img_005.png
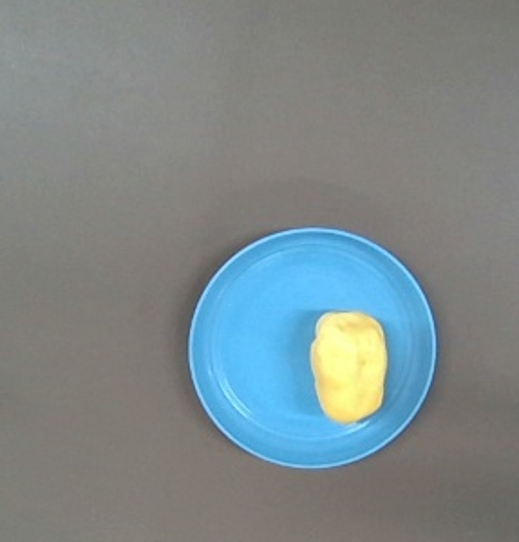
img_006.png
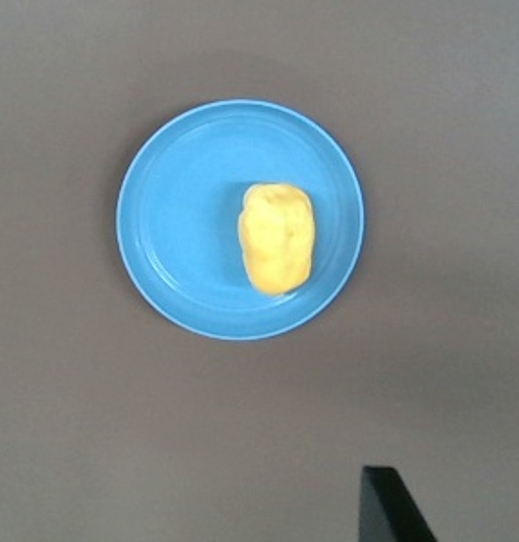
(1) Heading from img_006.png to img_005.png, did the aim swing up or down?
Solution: up
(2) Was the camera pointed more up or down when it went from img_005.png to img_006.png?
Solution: down
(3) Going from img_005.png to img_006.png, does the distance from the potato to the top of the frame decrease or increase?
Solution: decrease
